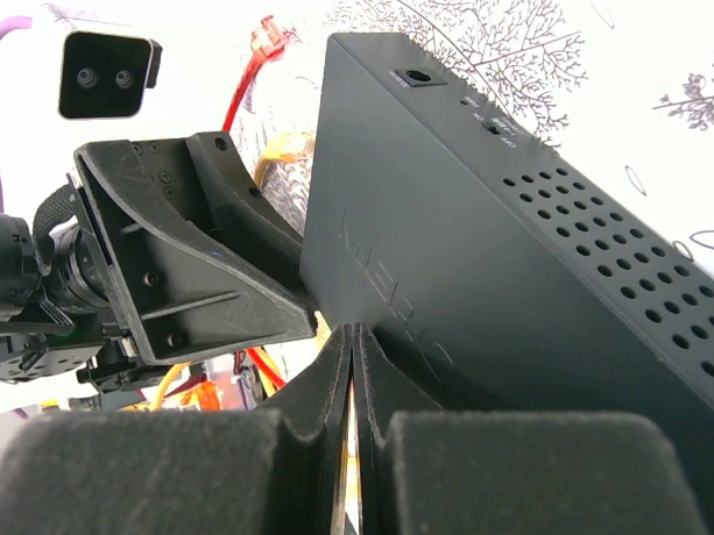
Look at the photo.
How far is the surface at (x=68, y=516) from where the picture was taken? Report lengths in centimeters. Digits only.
2.9
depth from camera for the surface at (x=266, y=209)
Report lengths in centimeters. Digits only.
22.4
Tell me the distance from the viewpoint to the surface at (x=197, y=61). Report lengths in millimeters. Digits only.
378
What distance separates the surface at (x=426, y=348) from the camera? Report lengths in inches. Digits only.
4.7
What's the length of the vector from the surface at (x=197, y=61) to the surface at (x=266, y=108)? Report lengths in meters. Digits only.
0.165
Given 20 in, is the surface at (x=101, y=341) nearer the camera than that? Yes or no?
yes
